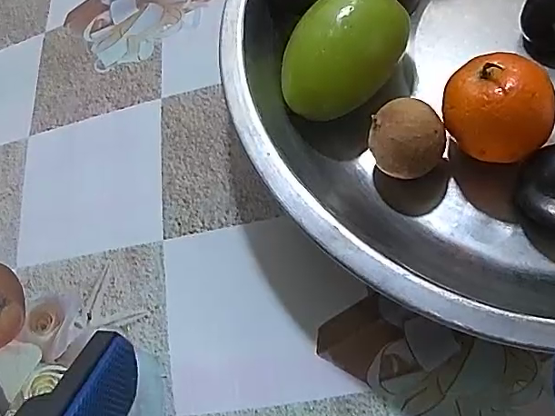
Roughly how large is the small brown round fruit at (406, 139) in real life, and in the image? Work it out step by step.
Real size ~ 2.5 cm
Edges: (388, 102), (424, 174)
Size in pixels = sqrt((424 - 388)**2 + (174 - 102)**2) = 80 px
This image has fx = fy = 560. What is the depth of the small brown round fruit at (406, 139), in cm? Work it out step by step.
Depth = focal length * real size / size in pixels = 560 * 2.5 / 80 = 17.5 cm
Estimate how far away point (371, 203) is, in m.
0.179
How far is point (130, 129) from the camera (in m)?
0.212
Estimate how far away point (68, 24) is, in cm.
24.5
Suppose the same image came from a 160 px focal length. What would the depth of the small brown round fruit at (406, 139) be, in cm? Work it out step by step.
Depth = focal length * real size / size in pixels = 160 * 2.5 / 80 = 5.0 cm
